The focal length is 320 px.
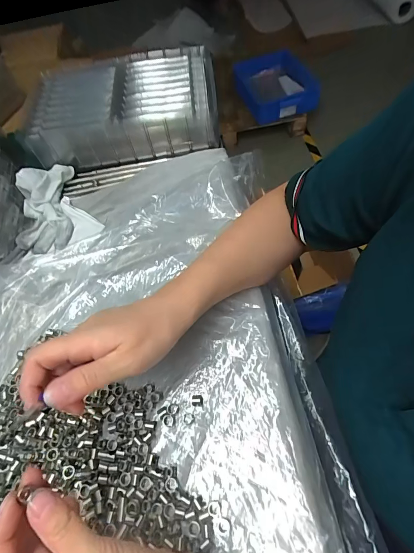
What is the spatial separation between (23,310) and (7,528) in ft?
0.82

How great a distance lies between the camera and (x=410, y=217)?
20.9cm

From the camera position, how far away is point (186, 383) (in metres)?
0.32

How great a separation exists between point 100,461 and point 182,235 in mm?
254

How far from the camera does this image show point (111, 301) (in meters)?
0.38

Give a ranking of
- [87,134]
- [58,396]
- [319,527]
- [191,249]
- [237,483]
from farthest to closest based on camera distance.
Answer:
[87,134]
[191,249]
[237,483]
[319,527]
[58,396]

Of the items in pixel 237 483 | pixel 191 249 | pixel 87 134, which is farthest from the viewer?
pixel 87 134

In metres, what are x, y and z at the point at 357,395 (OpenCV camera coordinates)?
(0.124, 0.098, 0.262)

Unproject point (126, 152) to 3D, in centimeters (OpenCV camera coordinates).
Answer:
(-12.1, -18.8, 48.0)

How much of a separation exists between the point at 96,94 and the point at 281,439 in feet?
1.74

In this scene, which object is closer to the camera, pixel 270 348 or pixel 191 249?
pixel 270 348

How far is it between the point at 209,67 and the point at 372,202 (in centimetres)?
41.4

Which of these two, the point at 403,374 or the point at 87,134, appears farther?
the point at 87,134

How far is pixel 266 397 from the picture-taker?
0.988ft

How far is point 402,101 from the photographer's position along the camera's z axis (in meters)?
0.21

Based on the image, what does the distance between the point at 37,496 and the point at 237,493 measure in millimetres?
159

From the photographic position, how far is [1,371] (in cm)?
34.9

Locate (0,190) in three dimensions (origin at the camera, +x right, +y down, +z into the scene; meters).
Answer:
(-0.272, -0.113, 0.417)

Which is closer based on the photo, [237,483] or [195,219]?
[237,483]

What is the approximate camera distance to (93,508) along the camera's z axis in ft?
0.90

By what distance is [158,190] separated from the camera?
451 mm

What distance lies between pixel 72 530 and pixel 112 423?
124 mm

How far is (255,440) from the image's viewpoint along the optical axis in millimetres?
286
